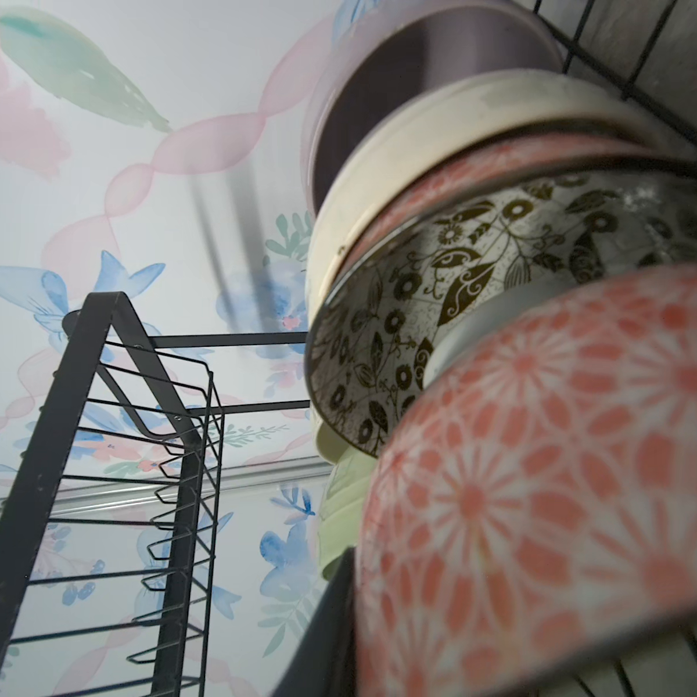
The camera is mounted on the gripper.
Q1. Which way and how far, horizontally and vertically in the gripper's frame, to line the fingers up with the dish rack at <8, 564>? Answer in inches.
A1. Move the gripper 6 inches left and 2 inches down.

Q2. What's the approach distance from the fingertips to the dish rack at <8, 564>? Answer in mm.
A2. The dish rack at <8, 564>: 39 millimeters.

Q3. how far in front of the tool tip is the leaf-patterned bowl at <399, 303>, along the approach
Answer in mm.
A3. 65 millimeters from the fingertips.

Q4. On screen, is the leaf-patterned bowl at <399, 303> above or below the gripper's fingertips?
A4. The leaf-patterned bowl at <399, 303> appears above the gripper's fingertips in the shot.

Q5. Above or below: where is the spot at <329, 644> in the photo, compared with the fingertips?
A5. The spot at <329, 644> appears below the fingertips in the photo.

